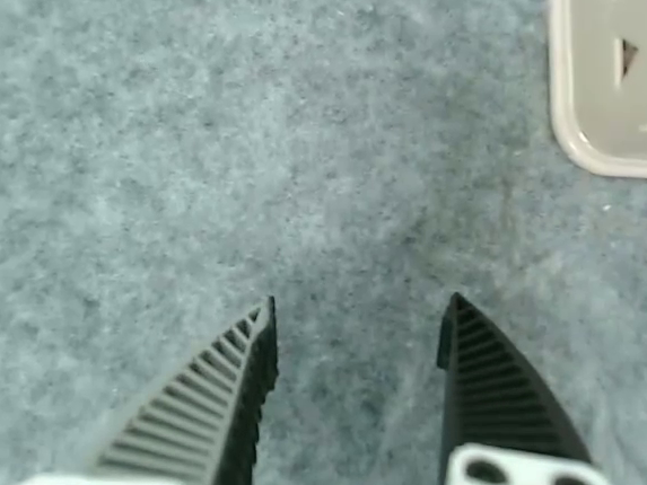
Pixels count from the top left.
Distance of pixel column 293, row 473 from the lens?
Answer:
149 millimeters
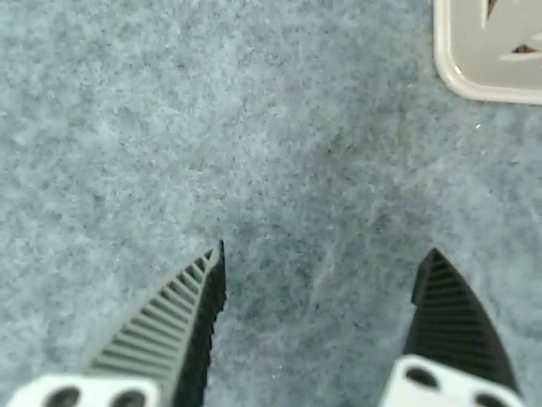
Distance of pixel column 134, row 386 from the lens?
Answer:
72 millimeters
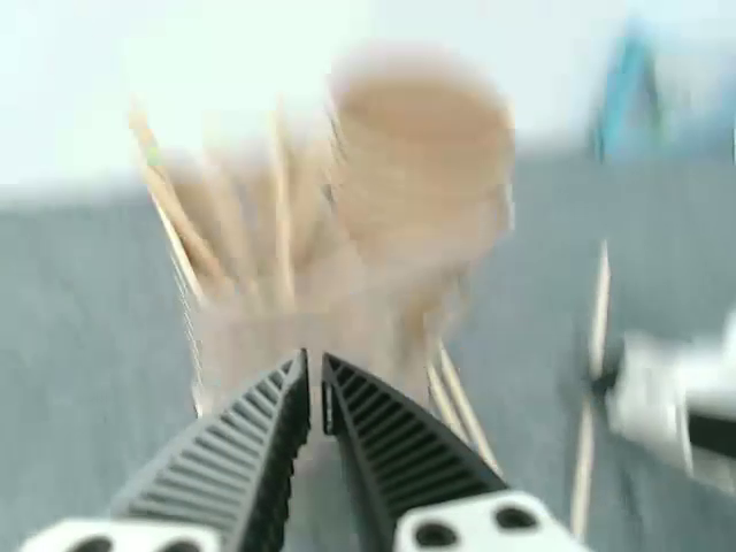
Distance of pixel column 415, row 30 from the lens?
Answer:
489 millimeters
